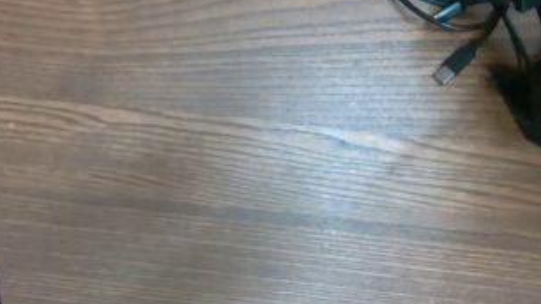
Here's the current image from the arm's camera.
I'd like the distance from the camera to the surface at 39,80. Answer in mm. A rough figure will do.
469
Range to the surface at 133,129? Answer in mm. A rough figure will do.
471
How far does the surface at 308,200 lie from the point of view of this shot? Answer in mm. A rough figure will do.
476
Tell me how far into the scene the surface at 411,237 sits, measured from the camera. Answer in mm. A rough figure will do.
479
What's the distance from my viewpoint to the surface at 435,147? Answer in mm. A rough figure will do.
482
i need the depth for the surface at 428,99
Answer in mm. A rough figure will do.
483
